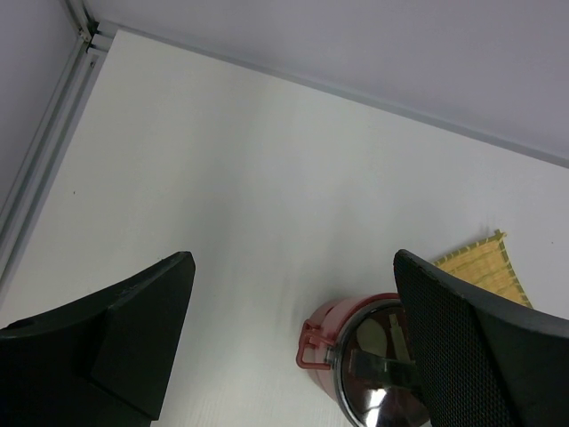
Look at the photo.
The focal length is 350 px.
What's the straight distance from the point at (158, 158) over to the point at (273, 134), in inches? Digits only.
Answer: 7.6
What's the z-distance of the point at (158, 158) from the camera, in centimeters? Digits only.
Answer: 55.1
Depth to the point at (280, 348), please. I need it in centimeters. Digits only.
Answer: 51.6
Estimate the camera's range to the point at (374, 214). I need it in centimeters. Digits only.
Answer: 60.4
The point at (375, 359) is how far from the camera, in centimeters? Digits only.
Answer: 33.7
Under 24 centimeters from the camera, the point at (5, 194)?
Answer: nope
